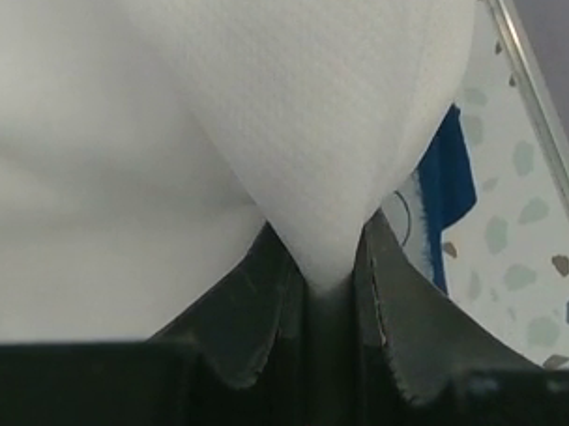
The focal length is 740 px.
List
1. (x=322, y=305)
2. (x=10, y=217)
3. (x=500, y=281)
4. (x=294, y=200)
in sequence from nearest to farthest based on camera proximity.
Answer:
(x=322, y=305), (x=294, y=200), (x=10, y=217), (x=500, y=281)

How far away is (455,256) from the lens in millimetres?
377

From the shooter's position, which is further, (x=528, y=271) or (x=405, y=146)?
(x=528, y=271)

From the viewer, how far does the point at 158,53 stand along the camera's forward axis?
14.0 centimetres

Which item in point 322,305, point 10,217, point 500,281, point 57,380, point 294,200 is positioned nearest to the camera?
point 57,380

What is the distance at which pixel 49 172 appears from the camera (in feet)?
0.53

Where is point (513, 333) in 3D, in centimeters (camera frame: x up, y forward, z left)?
(-6.3, 38.7, -12.0)

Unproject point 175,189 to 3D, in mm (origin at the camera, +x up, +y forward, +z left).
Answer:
(5, 162, 23)

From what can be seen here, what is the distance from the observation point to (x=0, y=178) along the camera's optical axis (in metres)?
0.16

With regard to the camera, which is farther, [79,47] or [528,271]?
[528,271]

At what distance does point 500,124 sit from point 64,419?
38.3cm

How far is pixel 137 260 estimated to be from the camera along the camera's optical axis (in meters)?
0.17

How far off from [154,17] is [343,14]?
0.116 feet

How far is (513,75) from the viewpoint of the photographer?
1.306 ft

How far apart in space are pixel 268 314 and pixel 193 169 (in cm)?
7.3

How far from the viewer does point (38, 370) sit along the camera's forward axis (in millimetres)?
35

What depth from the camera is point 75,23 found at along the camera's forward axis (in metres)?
0.15

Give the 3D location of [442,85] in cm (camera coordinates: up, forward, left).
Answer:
(2.6, 14.8, -3.2)

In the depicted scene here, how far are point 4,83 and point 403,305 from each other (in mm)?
102

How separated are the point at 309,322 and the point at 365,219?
4.0 centimetres

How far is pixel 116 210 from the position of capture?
0.17 meters

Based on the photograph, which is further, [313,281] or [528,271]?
[528,271]

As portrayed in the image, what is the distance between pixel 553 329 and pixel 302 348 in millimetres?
344
